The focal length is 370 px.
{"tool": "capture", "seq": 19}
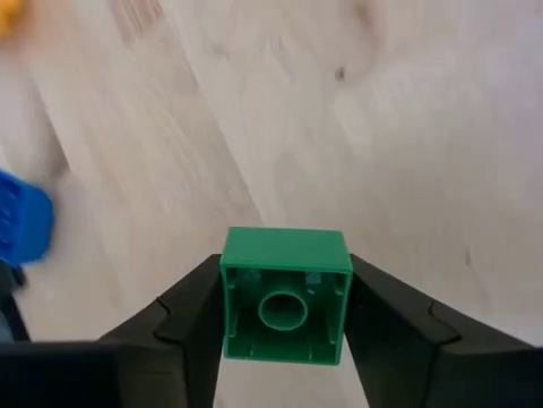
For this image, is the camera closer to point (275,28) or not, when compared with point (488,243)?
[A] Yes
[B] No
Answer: [B]
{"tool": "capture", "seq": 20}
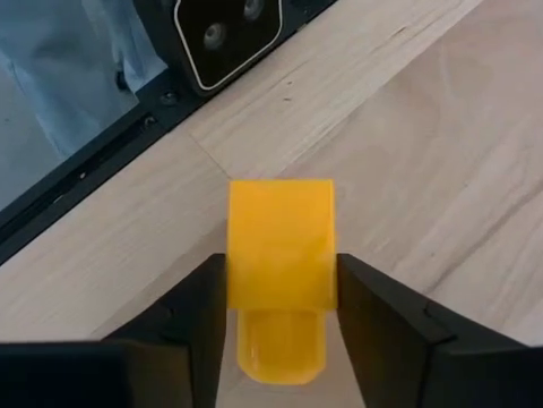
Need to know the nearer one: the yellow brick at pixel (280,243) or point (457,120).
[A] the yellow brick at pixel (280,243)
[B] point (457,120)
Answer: [A]
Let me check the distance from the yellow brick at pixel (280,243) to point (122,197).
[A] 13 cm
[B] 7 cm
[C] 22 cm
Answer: [B]
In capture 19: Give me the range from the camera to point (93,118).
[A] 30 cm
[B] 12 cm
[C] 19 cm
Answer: [C]
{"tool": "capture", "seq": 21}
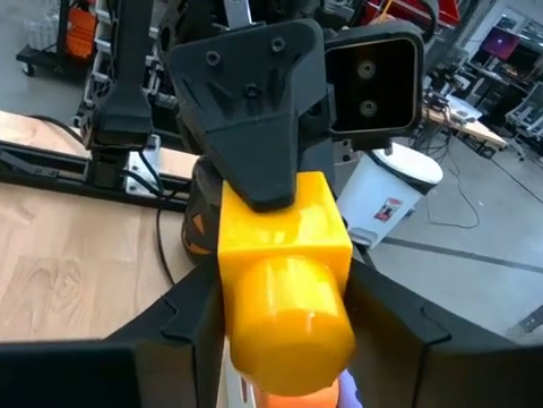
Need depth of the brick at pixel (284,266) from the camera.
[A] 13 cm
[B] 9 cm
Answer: [B]
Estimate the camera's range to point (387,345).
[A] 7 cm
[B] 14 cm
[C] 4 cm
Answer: [A]
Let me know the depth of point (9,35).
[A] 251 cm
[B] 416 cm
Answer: [A]
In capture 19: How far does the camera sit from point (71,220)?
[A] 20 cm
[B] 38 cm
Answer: [A]
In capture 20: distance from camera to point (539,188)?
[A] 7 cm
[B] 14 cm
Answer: [B]
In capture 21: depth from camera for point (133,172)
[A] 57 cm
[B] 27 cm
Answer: [A]
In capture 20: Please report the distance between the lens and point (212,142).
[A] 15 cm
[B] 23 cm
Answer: [A]
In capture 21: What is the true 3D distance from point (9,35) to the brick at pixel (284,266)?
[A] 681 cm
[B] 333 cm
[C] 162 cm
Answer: [B]
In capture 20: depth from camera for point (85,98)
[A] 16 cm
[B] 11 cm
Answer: [A]
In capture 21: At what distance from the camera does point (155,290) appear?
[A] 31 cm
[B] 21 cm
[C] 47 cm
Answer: [C]
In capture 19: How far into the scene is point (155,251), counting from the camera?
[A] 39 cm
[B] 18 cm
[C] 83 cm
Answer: [B]
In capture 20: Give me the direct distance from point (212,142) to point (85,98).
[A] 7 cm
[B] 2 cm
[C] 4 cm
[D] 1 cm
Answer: [A]
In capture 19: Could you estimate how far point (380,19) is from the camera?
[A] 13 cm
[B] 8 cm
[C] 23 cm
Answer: [A]
